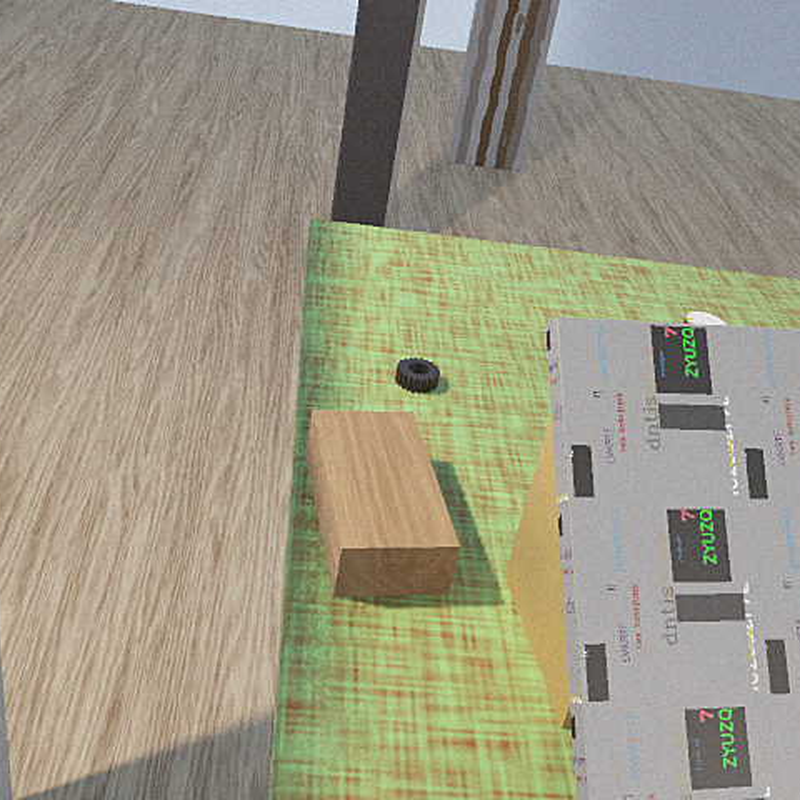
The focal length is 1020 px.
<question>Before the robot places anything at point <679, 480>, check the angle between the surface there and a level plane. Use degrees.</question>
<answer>42 degrees</answer>
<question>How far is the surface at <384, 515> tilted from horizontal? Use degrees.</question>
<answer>0 degrees</answer>
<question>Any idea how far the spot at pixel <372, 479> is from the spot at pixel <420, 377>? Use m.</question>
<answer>0.144 m</answer>
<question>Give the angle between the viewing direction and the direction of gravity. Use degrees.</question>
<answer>57 degrees</answer>
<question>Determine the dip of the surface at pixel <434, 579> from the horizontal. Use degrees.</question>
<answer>90 degrees</answer>
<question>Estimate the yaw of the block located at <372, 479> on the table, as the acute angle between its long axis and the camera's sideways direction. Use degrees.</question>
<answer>79 degrees</answer>
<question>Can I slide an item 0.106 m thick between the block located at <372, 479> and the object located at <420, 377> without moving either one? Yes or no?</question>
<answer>no</answer>
